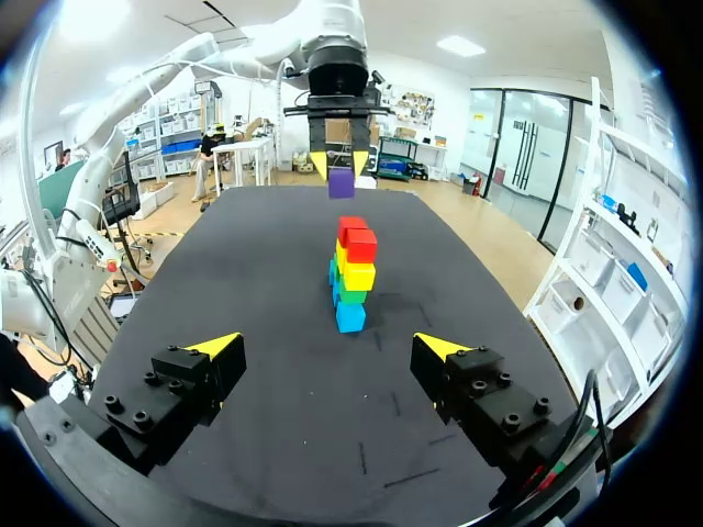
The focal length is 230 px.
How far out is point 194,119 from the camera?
10.135ft

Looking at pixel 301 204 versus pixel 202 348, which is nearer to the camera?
pixel 202 348

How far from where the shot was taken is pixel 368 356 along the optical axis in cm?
26.0

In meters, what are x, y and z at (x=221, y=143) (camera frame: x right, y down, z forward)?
(-1.215, -1.190, 2.040)

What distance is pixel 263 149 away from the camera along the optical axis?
2.24 metres

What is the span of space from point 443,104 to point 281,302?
16.915 feet

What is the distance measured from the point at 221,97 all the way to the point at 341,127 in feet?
7.48

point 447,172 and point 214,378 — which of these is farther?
point 447,172

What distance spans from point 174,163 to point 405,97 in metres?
4.72

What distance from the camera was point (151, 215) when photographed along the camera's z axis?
2.22 m

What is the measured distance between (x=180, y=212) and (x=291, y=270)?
2.65m

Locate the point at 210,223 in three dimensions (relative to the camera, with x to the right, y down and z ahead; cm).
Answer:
(-31.0, -7.9, 51.1)

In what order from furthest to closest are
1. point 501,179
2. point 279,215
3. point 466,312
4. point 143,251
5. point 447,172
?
1. point 447,172
2. point 501,179
3. point 143,251
4. point 279,215
5. point 466,312

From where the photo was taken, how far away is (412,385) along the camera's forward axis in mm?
225

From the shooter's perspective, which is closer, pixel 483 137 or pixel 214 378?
pixel 214 378

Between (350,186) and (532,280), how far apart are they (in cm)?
243.1

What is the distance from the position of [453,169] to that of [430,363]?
5.40 meters

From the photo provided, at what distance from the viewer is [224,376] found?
0.250ft

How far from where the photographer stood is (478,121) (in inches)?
141.55

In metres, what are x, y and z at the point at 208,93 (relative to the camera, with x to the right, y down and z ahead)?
(-2.235, -2.828, 2.862)

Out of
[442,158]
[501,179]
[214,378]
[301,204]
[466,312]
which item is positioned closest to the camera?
[214,378]

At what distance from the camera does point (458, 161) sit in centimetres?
433.9

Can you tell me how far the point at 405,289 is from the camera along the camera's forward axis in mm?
371
